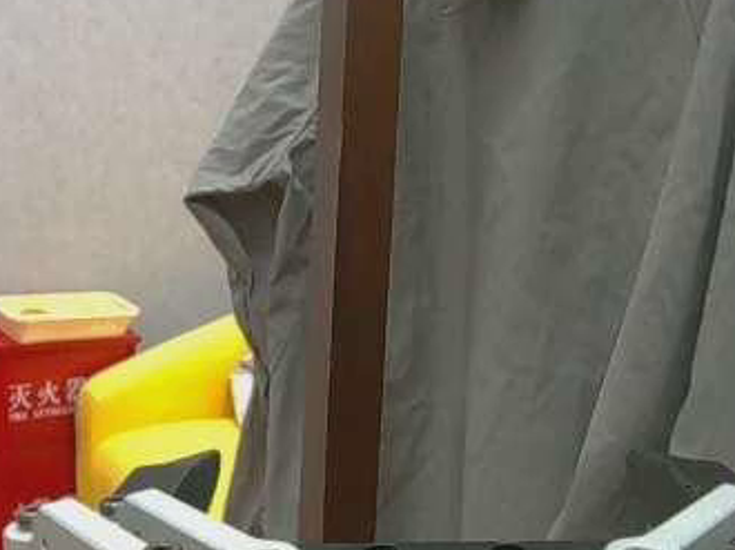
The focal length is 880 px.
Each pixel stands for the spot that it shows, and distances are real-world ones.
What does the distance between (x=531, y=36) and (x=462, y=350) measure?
0.20 m

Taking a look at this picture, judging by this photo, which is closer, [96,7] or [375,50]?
[375,50]

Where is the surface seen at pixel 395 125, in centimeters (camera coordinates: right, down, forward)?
(1.7, -8.8, 51.5)

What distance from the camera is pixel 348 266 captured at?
0.51 m

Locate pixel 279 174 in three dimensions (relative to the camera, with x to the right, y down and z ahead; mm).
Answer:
(-66, -76, 665)

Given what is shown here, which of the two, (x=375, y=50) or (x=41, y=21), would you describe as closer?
(x=375, y=50)

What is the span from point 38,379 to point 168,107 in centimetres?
67.5

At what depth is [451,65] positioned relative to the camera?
574 mm

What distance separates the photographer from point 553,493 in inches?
17.50

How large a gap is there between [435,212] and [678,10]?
24.0 centimetres

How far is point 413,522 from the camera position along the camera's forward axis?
610 mm

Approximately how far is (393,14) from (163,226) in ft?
5.32

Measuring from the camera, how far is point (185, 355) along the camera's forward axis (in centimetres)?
187.4

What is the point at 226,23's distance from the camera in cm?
206.9

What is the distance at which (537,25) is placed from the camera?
0.46m

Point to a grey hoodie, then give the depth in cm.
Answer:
(600,121), 43.9 cm

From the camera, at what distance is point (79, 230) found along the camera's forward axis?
6.343ft

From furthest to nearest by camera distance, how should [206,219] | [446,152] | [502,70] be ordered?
1. [206,219]
2. [446,152]
3. [502,70]
